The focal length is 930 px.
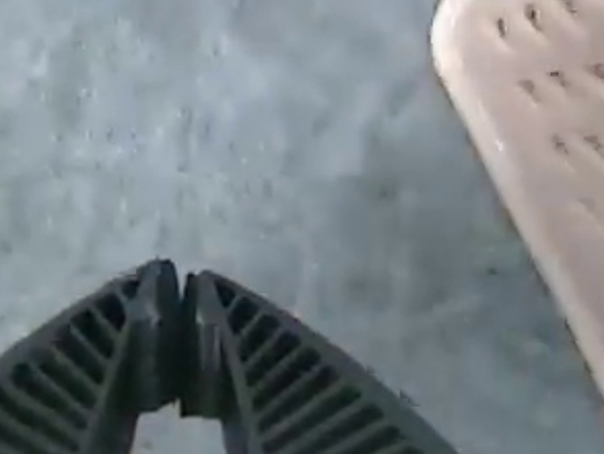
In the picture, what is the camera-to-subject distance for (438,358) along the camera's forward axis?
25.2 cm

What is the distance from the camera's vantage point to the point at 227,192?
236 mm

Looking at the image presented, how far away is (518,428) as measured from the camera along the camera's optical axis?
0.848ft

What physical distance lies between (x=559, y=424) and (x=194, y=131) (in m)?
0.12

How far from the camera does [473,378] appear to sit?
25.5 centimetres

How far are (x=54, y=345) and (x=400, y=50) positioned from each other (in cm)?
15.9

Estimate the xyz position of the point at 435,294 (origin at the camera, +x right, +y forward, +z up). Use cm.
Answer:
(3.5, 25.2, -1.7)

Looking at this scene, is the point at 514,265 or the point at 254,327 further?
the point at 514,265

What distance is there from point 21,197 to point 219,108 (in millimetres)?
54

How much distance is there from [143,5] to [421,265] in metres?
0.10

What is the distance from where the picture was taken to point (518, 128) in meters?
0.23

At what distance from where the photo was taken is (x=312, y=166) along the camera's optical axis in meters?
0.24

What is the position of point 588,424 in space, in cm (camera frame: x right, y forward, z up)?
(7.6, 26.4, -5.2)

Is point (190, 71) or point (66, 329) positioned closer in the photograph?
point (66, 329)

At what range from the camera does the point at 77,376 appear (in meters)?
0.11

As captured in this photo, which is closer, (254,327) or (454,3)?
(254,327)

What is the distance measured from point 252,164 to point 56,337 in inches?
5.07

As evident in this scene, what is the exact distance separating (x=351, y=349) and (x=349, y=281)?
1.7 cm

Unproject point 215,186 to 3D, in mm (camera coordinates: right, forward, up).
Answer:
(-22, 236, 10)

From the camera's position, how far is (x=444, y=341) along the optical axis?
0.25m

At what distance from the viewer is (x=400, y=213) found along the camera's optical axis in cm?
24.8
